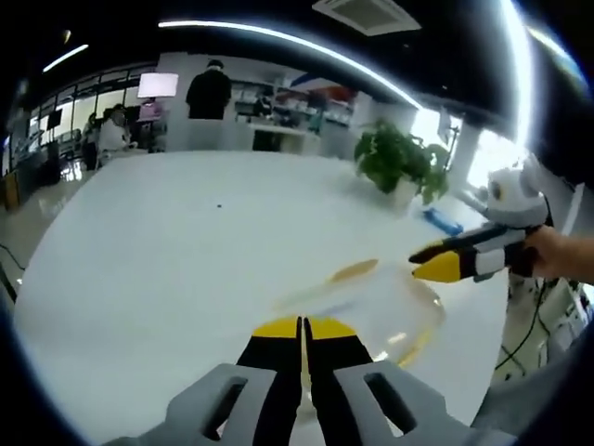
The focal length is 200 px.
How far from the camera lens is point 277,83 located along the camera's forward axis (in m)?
4.02

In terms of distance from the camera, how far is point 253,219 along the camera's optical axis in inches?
15.17

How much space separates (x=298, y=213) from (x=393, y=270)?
0.797 feet

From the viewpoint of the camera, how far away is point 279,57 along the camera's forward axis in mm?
3526

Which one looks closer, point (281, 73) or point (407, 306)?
point (407, 306)

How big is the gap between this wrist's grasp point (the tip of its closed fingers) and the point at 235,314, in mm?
120

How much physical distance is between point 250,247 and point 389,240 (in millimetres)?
313

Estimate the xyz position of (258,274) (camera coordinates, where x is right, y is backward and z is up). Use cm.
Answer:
(-6.2, -26.4, -7.2)

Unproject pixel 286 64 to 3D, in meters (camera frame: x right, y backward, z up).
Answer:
(-0.420, -3.844, 4.081)

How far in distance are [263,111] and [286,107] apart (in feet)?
3.71

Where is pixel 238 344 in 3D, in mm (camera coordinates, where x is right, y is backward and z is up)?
(-67, -169, -126)

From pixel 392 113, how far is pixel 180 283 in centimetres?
643.8

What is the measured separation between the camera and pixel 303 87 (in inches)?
171.71

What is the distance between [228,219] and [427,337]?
1.313 ft

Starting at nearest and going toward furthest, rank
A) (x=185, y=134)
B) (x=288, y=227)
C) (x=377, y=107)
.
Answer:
(x=288, y=227) < (x=185, y=134) < (x=377, y=107)

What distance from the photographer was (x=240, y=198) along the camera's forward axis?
457mm

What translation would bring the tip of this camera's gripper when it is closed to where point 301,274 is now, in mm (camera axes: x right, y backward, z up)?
(0, -158, -25)

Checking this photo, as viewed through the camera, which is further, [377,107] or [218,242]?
[377,107]

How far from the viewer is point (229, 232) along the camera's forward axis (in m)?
0.33

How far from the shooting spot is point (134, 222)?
0.920 ft

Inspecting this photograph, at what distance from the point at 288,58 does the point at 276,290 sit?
533.7 centimetres

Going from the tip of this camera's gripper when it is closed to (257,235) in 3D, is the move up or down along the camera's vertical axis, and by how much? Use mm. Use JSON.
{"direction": "up", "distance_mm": 28}

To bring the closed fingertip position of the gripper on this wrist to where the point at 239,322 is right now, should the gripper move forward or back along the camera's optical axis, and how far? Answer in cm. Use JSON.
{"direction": "forward", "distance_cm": 6.8}

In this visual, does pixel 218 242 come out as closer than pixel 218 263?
No

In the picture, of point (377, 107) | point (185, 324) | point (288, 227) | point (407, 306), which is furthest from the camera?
point (377, 107)

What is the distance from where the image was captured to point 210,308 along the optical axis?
19.6 cm

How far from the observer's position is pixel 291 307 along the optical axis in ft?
0.75
